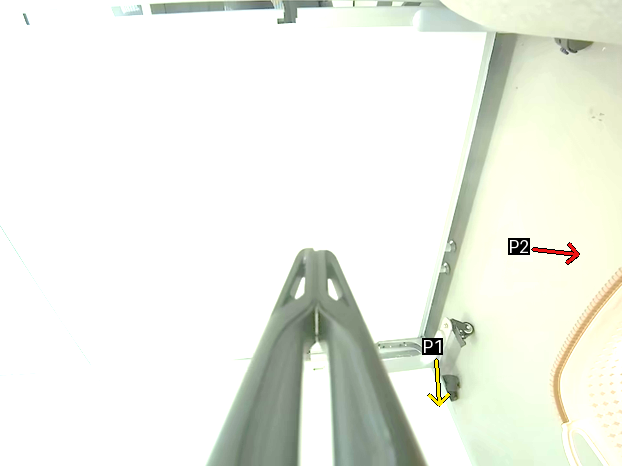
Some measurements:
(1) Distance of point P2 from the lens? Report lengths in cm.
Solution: Maybe 56 cm.
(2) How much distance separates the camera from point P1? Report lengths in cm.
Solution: Roughly 92 cm.
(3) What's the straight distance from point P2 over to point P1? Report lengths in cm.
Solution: About 59 cm.
